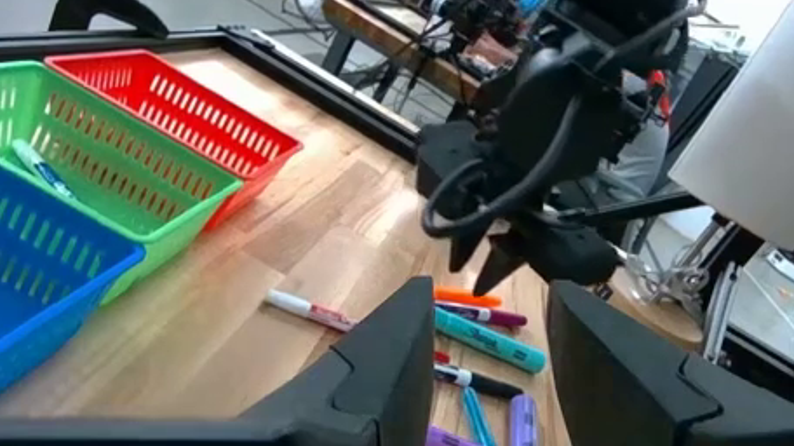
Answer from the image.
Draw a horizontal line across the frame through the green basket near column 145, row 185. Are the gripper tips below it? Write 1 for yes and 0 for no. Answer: 1
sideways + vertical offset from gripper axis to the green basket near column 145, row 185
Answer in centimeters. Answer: 21.1 cm to the left; 5.5 cm down
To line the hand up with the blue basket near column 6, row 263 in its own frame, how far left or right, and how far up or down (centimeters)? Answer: 22.4 cm to the left; 6.0 cm down
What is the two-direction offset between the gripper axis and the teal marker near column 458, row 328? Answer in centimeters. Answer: 0.4 cm to the left; 18.5 cm down
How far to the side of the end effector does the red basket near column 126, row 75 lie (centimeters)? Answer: 26.8 cm to the left
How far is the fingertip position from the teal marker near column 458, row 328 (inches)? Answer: 13.6 in
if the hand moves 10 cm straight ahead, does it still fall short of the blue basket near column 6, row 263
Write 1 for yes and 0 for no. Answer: 1
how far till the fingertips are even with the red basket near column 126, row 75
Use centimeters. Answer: 35.6 cm
